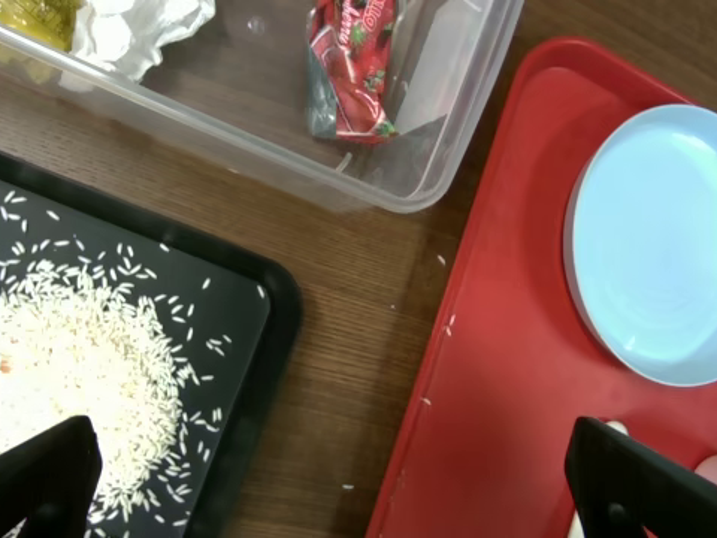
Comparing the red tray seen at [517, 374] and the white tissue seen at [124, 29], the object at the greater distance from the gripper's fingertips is the red tray.
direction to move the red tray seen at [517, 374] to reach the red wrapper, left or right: left
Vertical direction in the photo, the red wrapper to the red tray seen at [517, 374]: down.
